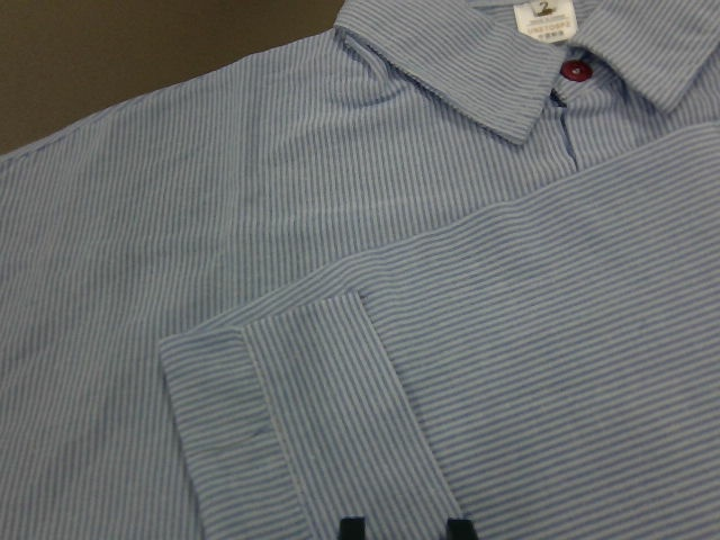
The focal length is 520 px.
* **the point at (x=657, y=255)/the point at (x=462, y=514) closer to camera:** the point at (x=462, y=514)
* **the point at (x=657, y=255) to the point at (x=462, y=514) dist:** 11.2 centimetres
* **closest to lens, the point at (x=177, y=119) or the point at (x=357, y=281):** the point at (x=357, y=281)
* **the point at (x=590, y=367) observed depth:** 17.3 centimetres
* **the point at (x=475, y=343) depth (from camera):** 18.1 centimetres
